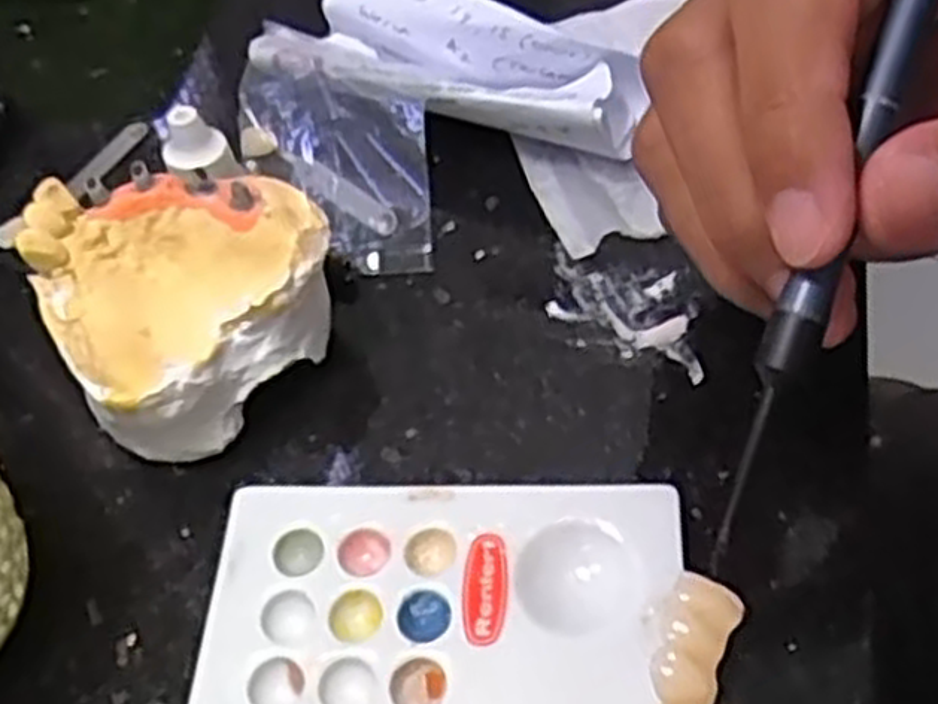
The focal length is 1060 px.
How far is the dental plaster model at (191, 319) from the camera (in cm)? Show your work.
Edges: (13, 246), (329, 246)
True size ~ 7.3 cm
Size in the image = 329 - 13 = 316 px
Depth = focal length * true size / size in the image = 1060 * 7.3 / 316 = 24.5 cm
